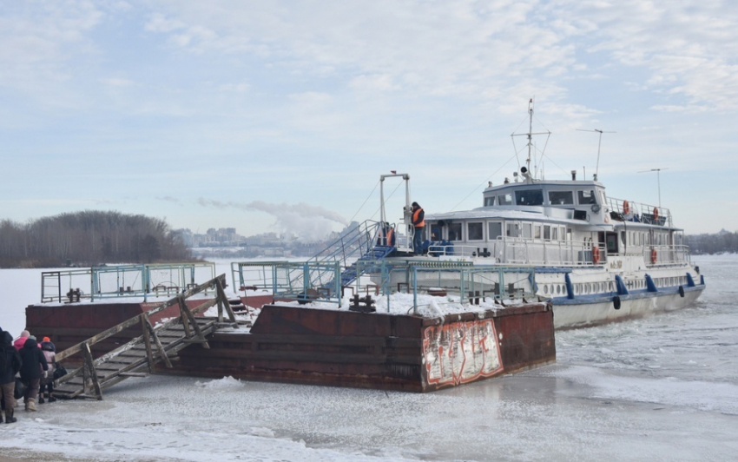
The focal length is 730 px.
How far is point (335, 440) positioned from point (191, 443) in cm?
204

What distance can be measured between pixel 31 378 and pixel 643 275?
1128 inches

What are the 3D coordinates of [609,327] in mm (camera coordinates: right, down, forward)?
(9523, 3826, 28984)

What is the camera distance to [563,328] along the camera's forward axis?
26750mm

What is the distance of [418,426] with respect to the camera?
11453 millimetres

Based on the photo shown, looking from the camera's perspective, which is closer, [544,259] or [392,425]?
[392,425]

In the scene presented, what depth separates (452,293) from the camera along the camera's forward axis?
21469mm

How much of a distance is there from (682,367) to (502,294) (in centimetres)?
511

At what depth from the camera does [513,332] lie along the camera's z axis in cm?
1667

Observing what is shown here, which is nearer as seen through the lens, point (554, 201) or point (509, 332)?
point (509, 332)

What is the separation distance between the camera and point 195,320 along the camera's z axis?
1593 centimetres

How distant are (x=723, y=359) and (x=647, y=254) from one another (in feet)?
58.7

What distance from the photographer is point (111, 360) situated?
48.9 ft

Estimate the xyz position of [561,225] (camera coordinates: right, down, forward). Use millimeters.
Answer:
(7896, -232, 30109)

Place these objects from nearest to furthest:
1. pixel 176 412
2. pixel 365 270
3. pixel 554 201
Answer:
pixel 176 412, pixel 365 270, pixel 554 201

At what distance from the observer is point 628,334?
2662 cm

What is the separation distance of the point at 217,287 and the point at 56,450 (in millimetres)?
6841

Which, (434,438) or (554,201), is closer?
(434,438)

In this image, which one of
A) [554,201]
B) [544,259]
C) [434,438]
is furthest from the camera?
[554,201]

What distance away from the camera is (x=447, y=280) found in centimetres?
2380

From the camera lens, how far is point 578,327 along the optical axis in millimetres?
27812

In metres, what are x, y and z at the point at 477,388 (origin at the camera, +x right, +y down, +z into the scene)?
(2.17, 3.16, 14.69)

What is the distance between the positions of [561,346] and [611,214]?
13.3 meters
